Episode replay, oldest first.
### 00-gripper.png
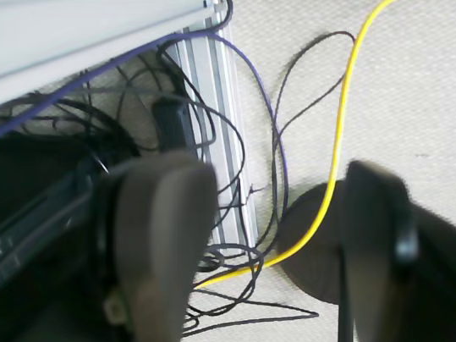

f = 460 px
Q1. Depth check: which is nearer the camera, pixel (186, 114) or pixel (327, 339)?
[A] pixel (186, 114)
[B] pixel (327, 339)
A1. [A] pixel (186, 114)

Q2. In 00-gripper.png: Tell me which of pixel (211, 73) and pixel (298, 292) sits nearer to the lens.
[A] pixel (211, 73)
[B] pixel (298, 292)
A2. [A] pixel (211, 73)

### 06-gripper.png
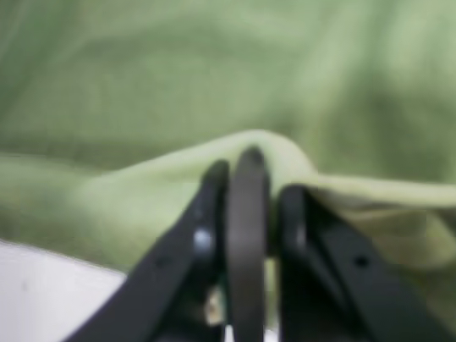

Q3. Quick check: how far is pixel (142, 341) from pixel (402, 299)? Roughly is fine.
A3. 0.04 metres

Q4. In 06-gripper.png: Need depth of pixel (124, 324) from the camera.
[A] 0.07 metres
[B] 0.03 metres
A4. [A] 0.07 metres

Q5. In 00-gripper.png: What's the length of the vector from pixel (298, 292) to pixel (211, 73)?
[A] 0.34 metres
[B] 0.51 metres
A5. [A] 0.34 metres

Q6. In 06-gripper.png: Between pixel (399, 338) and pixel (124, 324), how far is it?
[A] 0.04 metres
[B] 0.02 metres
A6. [A] 0.04 metres

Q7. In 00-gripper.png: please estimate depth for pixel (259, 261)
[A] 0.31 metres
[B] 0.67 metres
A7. [B] 0.67 metres

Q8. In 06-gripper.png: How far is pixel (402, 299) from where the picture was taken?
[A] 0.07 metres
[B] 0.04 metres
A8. [A] 0.07 metres

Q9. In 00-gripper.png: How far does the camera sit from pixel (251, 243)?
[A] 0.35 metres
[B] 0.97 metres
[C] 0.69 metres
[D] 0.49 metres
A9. [C] 0.69 metres

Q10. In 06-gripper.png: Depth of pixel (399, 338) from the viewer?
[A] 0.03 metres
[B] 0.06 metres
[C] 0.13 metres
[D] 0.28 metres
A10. [B] 0.06 metres

